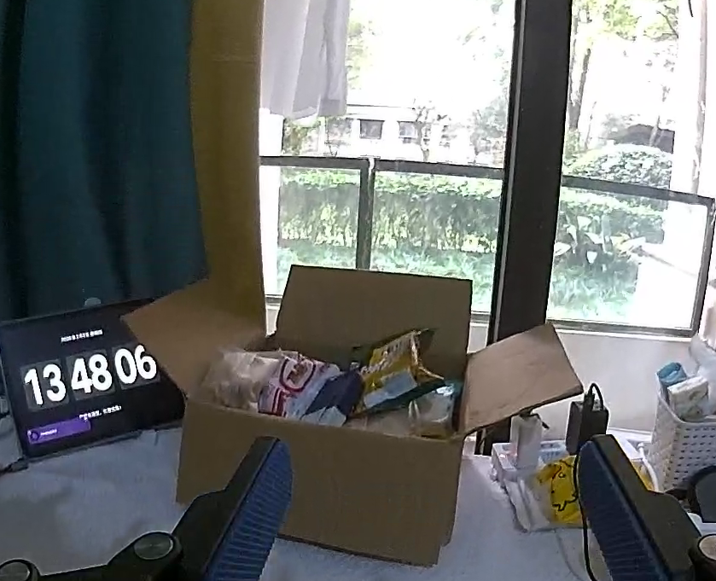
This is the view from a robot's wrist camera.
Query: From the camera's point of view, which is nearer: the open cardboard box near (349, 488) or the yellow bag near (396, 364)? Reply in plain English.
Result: The open cardboard box is nearer the lens.
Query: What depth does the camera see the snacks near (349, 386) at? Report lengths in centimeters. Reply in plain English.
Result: It's about 53.8 centimeters away.
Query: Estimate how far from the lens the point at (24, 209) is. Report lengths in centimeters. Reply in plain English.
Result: Looks like 64.9 centimeters.
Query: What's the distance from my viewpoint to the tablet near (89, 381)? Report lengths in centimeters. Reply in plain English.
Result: Around 61.9 centimeters.
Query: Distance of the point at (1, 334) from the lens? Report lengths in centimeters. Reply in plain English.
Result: The point at (1, 334) sits about 56.4 centimeters away.
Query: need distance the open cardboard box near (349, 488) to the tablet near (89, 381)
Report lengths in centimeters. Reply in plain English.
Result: Around 39.3 centimeters.
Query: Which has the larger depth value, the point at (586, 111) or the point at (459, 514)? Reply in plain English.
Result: the point at (586, 111)
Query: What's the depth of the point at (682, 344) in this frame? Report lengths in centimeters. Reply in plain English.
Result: It's 195.0 centimeters away.
